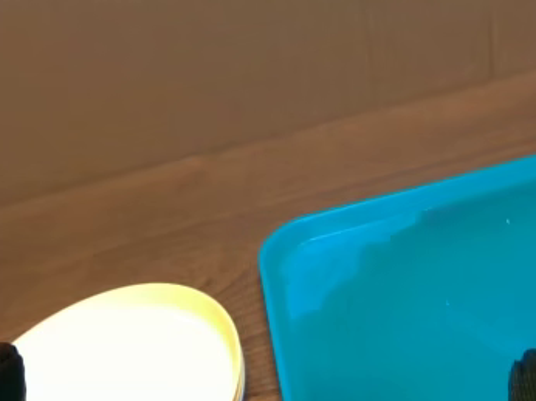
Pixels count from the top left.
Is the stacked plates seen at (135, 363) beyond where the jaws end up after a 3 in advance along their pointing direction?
Yes.

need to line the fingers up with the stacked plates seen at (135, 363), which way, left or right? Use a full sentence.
Aligning the TCP with the stacked plates seen at (135, 363) requires a shift to the left.

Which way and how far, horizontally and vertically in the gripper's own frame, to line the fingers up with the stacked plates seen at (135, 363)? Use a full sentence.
Move the gripper 3.4 in to the left and 6.7 in down.

